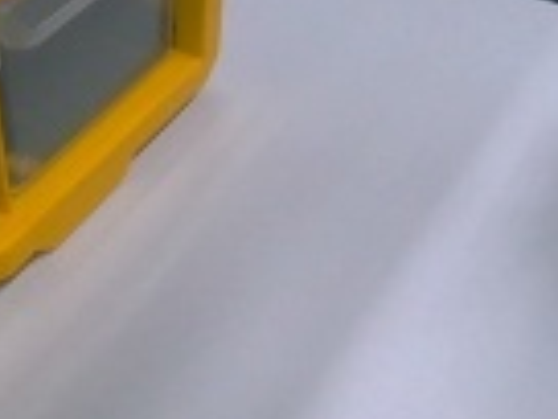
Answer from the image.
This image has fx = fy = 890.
Is the point at (317, 10) nearer the camera than the point at (141, 104), or is it the reverse?
point at (141, 104)
Is the point at (59, 264) nearer the camera than the point at (244, 166), or is it the reverse?
point at (59, 264)
Camera-to-point at (486, 326) range (inches)?
13.2
Based on this photo, what's the distance between the point at (317, 10) and the point at (486, 326) (inches)?
8.2
Give me the depth of the point at (473, 301). [inches]
13.5
